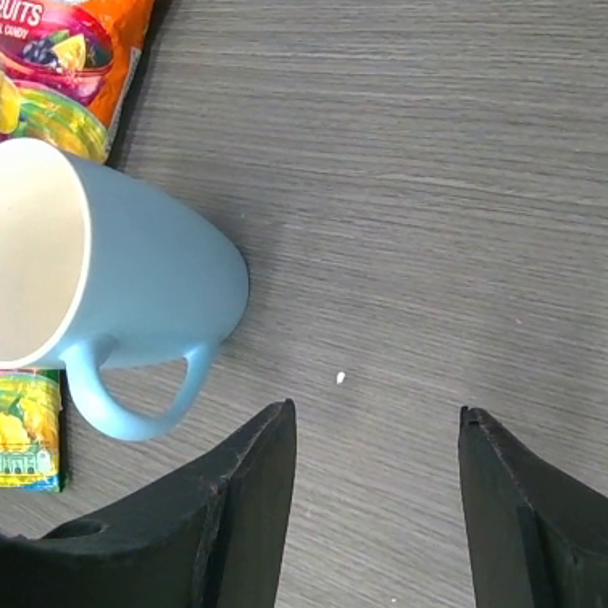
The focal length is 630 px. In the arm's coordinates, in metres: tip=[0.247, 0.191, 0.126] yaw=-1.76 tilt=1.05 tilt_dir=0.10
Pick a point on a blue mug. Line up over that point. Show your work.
Blue mug: at (76, 305)
Going straight down, the gripper lands at: (500, 419)
Offset right in the image ≈ -0.111 m
Offset up in the image ≈ 0.036 m
Image right, in the arm's axes = (cos(yaw), sin(yaw)) = (cos(-1.76), sin(-1.76)) = (-0.188, -0.982)
Image up, in the arm's axes = (-sin(yaw), cos(yaw)) = (0.982, -0.188)
Move = offset right × image right + offset up × image up = -0.111 × (-0.188, -0.982) + 0.036 × (0.982, -0.188) = (0.056, 0.102) m
New position = tip + move = (0.247, 0.191) + (0.056, 0.102) = (0.303, 0.293) m
Distance to move = √(0.056² + 0.102²) = 0.116 m
Lined up before moving (within 0.02 m)? 0.116 ≥ 0.02, so no
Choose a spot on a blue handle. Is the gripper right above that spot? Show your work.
Blue handle: at (115, 420)
Going straight down, the gripper lands at: (500, 419)
Offset right in the image ≈ -0.106 m
Offset up in the image ≈ -0.002 m
Image right, in the arm's axes = (cos(yaw), sin(yaw)) = (cos(-1.76), sin(-1.76)) = (-0.188, -0.982)
Image up, in the arm's axes = (-sin(yaw), cos(yaw)) = (0.982, -0.188)
Move = offset right × image right + offset up × image up = -0.106 × (-0.188, -0.982) + (-0.002) × (0.982, -0.188) = (0.018, 0.104) m
New position = tip + move = (0.247, 0.191) + (0.018, 0.104) = (0.265, 0.295) m
Distance to move = √(0.018² + 0.104²) = 0.106 m
Lined up (within 0.02 m)? 0.106 ≥ 0.02, so no
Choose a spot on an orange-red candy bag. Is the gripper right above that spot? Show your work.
Orange-red candy bag: at (57, 36)
Going straight down, the gripper lands at: (500, 419)
Offset right in the image ≈ -0.207 m
Offset up in the image ≈ 0.185 m
Image right, in the arm's axes = (cos(yaw), sin(yaw)) = (cos(-1.76), sin(-1.76)) = (-0.188, -0.982)
Image up, in the arm's axes = (-sin(yaw), cos(yaw)) = (0.982, -0.188)
Move = offset right × image right + offset up × image up = -0.207 × (-0.188, -0.982) + 0.185 × (0.982, -0.188) = (0.221, 0.168) m
New position = tip + move = (0.247, 0.191) + (0.221, 0.168) = (0.468, 0.359) m
Distance to move = √(0.221² + 0.168²) = 0.278 m
Lined up (within 0.02 m)? 0.278 ≥ 0.02, so no
